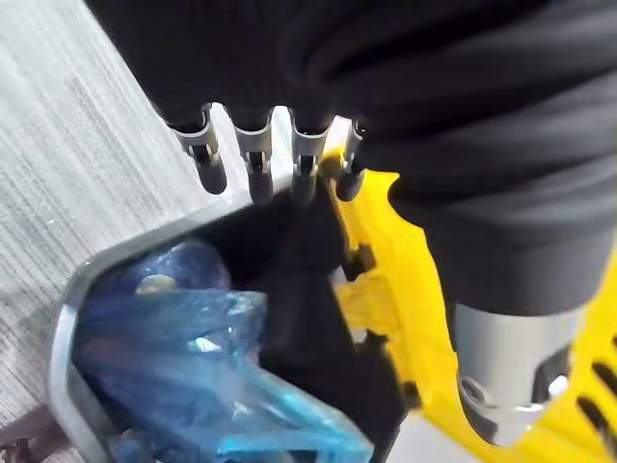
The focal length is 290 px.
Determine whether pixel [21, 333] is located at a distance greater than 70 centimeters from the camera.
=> No.
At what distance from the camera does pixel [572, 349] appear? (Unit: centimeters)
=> 10.3 centimeters.
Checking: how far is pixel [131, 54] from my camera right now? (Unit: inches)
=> Approximately 2.9 inches.
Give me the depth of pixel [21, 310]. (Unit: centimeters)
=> Depth: 39.7 centimeters.
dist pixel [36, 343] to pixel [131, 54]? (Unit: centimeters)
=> Just about 51.2 centimeters.
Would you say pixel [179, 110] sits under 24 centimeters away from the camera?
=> Yes.
